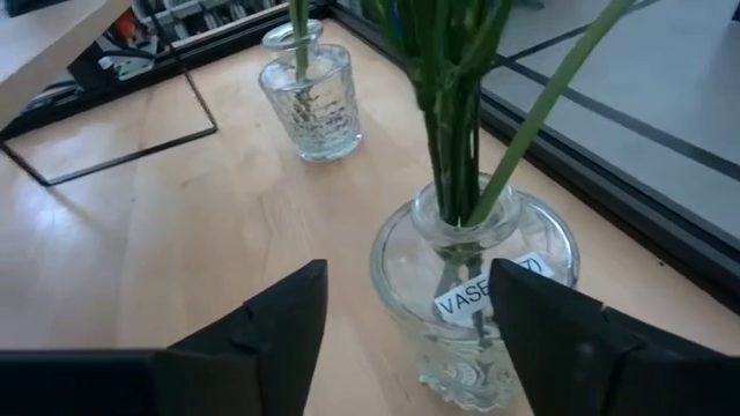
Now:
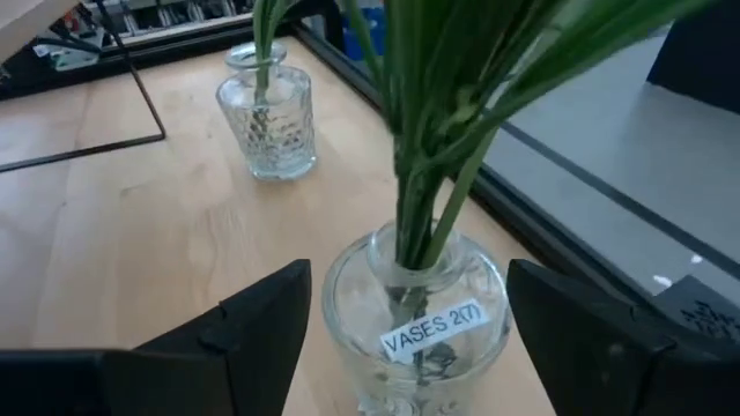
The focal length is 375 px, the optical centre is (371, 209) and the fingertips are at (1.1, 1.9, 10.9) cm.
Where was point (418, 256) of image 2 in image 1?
[466, 212]
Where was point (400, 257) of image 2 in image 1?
[445, 210]
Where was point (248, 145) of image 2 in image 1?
[293, 127]
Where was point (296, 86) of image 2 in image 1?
[335, 61]
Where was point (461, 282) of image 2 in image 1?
[517, 236]
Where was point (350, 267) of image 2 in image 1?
[397, 233]
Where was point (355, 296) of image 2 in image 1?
[404, 260]
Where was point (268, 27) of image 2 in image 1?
[303, 4]
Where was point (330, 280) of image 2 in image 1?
[377, 248]
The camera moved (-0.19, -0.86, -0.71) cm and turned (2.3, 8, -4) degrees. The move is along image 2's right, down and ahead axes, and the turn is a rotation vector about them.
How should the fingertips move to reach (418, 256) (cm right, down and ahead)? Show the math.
In image 1: (466, 212)
Lens distortion: small
Corrected for the turn = (466, 212) rotated by (-2.3, -8, 4) degrees = (411, 231)
Shift in y = 231 - 256 = -25 px
Pixels from centre = 231 - 209 = 22 px
Depth = (focal length * move down - pixels from centre * move ahead) / shift = (375 * (-0.86) - 22 * (-0.71)) / (-25) = (-322.5 - (-15.62)) / (-25) = -306.88 / (-25) = 12.3 cm
Right of the camera = (x - centre x) * depth / focal length = (418 - 371) * 12.3 / 375 = 1.5 cm
Down from the camera = (y - centre y) * depth / focal length = (256 - 209) * 12.3 / 375 = 1.5 cm
From the fingertips = (right, down, depth) - fingertips = (1.5, 1.5, 12.3) - (1.1, 1.9, 10.9) = (0.4, -0.4, 1.4) cm
Between the fingers? maybe
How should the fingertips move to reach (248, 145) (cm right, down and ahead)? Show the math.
In image 1: (293, 127)
Lens distortion: small
Corrected for the turn = (293, 127) rotated by (-2.3, -8, 4) degrees = (243, 133)
Shift in y = 133 - 145 = -12 px
Pixels from centre = 133 - 209 = -76 px
Depth = (focal length * move down - pixels from centre * move ahead) / shift = (375 * (-0.86) - (-76) * (-0.71)) / (-12) = (-322.5 - 53.96) / (-12) = -376.46 / (-12) = 31.4 cm
Right of the camera = (x - centre x) * depth / focal length = (248 - 371) * 31.4 / 375 = -10.3 cm
Down from the camera = (y - centre y) * depth / focal length = (145 - 209) * 31.4 / 375 = -5.4 cm
From the fingertips = (right, down, depth) - fingertips = (-10.3, -5.4, 31.4) - (1.1, 1.9, 10.9) = (-11.4, -7.3, 20.5) cm
Between the fingers? no
